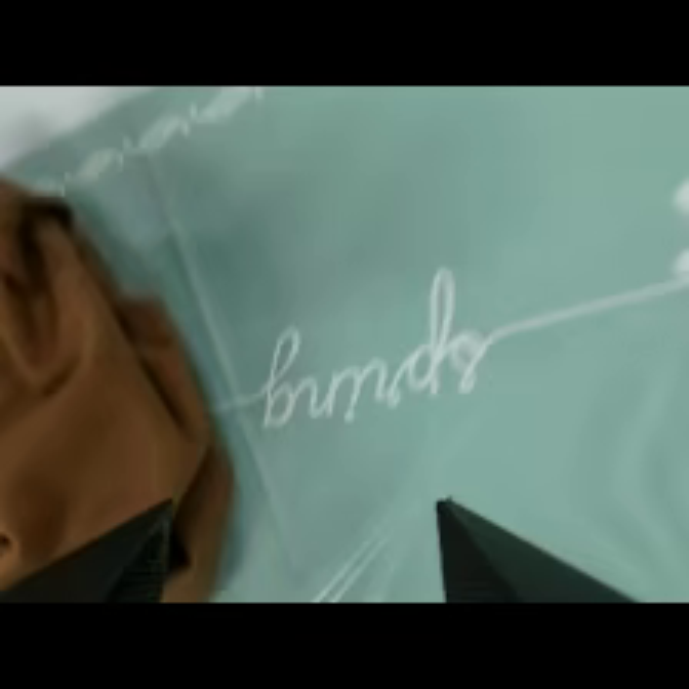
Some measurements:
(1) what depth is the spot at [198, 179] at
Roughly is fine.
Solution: 292 millimeters.
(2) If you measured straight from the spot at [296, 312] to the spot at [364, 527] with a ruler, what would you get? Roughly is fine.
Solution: 94 millimeters.
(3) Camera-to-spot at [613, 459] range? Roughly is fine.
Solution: 246 millimeters.
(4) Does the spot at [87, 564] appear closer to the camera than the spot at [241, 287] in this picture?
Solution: Yes.
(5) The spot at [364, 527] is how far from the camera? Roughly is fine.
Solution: 296 millimeters.
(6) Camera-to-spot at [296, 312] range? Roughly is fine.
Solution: 287 millimeters.
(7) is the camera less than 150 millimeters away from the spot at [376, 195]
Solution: No.
